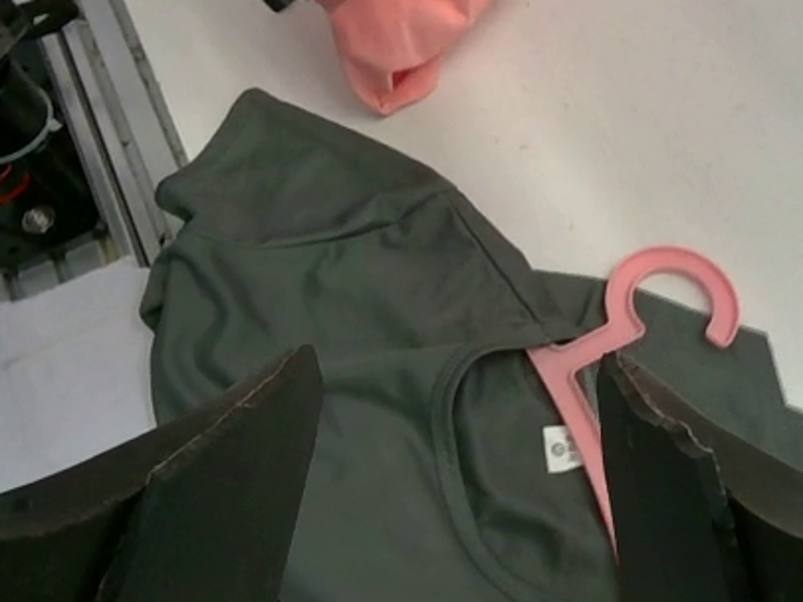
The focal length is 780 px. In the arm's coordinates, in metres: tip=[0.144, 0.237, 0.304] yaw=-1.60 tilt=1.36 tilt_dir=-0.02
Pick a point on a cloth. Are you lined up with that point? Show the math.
Cloth: pixel (453, 583)
Where the gripper would land if it went straight down: (482, 561)
Gap right in the image ≈ -0.015 m
Gap up in the image ≈ -0.010 m
Image right, in the arm's axes = (cos(yaw), sin(yaw)) = (cos(-1.60), sin(-1.60)) = (-0.029, -1.000)
Image up, in the arm's axes = (-sin(yaw), cos(yaw)) = (1.000, -0.029)
Move = gap right * image right + gap up * image up = -0.015 * (-0.029, -1.000) + (-0.010) * (1.000, -0.029) = (-0.010, 0.015) m
Target = tip + move = (0.144, 0.237) + (-0.010, 0.015) = (0.134, 0.252) m
Distance to move = sqrt((-0.010)^2 + 0.015^2) = 0.018 m
Lined up (within 0.02 m)? 0.018 < 0.02, so yes
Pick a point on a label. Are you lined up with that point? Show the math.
Label: pixel (558, 440)
Where the gripper would land if it went straight down: (482, 561)
Gap right in the image ≈ 0.040 m
Gap up in the image ≈ 0.065 m
Image right, in the arm's axes = (cos(yaw), sin(yaw)) = (cos(-1.60), sin(-1.60)) = (-0.029, -1.000)
Image up, in the arm's axes = (-sin(yaw), cos(yaw)) = (1.000, -0.029)
Move = gap right * image right + gap up * image up = 0.040 * (-0.029, -1.000) + 0.065 * (1.000, -0.029) = (0.064, -0.042) m
Target = tip + move = (0.144, 0.237) + (0.064, -0.042) = (0.208, 0.195) m
Distance to move = sqrt(0.064^2 + (-0.042)^2) = 0.077 m
Lined up (within 0.02 m)? 0.077 >= 0.02, so no
